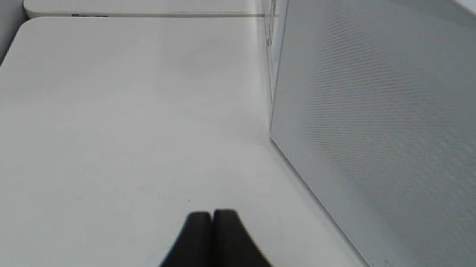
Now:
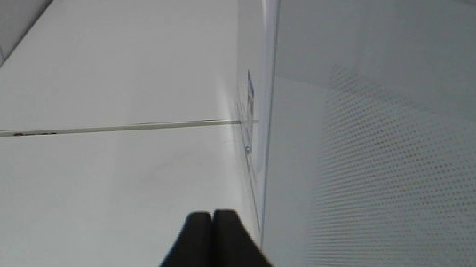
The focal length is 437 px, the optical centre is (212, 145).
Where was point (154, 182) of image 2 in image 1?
[191, 65]
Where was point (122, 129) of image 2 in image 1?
[163, 15]
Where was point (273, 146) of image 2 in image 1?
[286, 49]
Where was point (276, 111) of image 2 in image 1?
[291, 24]
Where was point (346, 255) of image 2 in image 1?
[326, 128]
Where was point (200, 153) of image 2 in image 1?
[229, 42]
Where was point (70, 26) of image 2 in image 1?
out of view
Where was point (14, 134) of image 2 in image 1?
[72, 14]
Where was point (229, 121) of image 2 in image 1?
[255, 15]
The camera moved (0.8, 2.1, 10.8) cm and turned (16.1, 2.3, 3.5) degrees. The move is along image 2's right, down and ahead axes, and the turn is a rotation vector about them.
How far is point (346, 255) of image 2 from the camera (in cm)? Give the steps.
Same point in image 1: (326, 128)
Lens distortion: small
With the camera's turn undone = (326, 128) rotated by (-16.1, -2.3, -3.5) degrees = (313, 246)
Disparity in x = 313 - 346 = -33 px
Pixels from centre = 313 - 212 = 101 px
Depth = (focal length × move right - pixels from centre × move ahead) / disparity = (437 × 0.8 - 101 × 10.8) / (-33) = (349.6 - 1090.8) / (-33) = -741.2 / (-33) = 22.5 cm
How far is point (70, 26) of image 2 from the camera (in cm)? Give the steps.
Same point in image 1: out of view, so can't triangulate
Estimated depth ≈ 79.6 cm
